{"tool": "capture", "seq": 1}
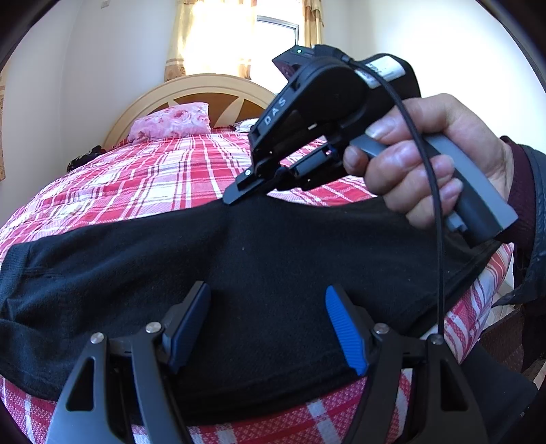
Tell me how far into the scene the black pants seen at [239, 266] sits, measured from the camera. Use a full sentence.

The black pants seen at [239, 266] has a depth from the camera of 12.4 cm.

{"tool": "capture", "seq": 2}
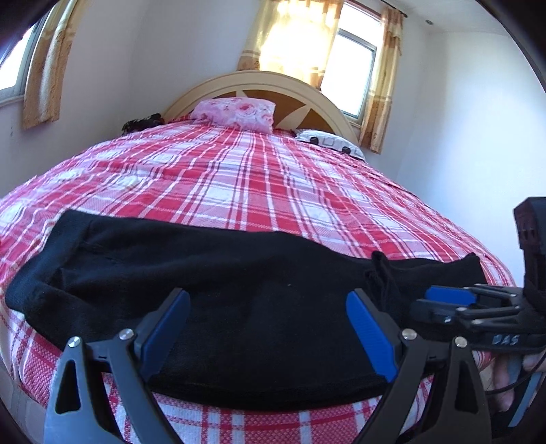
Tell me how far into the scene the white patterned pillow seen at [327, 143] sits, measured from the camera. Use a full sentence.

Relative to the camera, the white patterned pillow seen at [327, 143] sits at a depth of 141.0 cm.

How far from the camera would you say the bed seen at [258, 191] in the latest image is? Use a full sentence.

The bed seen at [258, 191] in the latest image lies at roughly 36.3 cm from the camera.

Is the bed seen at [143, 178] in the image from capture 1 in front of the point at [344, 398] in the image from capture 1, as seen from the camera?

no

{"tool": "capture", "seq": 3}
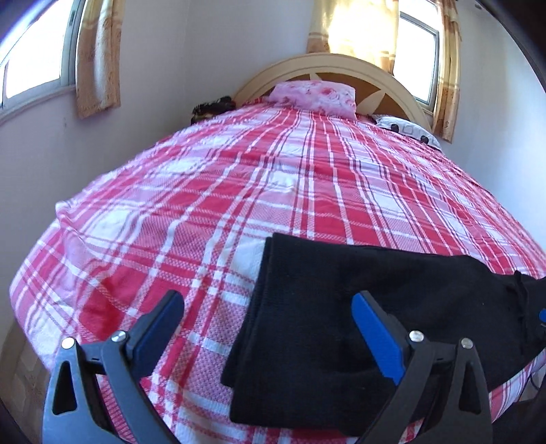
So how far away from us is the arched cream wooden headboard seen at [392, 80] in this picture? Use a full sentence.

In this image, the depth of the arched cream wooden headboard seen at [392, 80] is roughly 114.3 cm.

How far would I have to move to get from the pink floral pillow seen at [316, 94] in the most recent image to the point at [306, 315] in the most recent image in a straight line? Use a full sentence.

The point at [306, 315] in the most recent image lies at a distance from the pink floral pillow seen at [316, 94] in the most recent image of about 130.4 cm.

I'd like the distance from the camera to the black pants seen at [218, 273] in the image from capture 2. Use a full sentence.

The distance from the camera to the black pants seen at [218, 273] in the image from capture 2 is 15.1 cm.

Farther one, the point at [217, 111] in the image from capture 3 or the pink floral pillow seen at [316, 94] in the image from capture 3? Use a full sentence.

Between the point at [217, 111] in the image from capture 3 and the pink floral pillow seen at [316, 94] in the image from capture 3, the one lying at greater depth is the point at [217, 111] in the image from capture 3.

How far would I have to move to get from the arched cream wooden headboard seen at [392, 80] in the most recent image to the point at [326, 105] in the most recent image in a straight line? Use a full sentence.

Taking depth into account, the arched cream wooden headboard seen at [392, 80] in the most recent image and the point at [326, 105] in the most recent image are 87.3 cm apart.

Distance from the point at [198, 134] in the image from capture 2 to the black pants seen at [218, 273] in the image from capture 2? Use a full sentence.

As the crow flies, the black pants seen at [218, 273] in the image from capture 2 to the point at [198, 134] in the image from capture 2 is 86.0 cm.

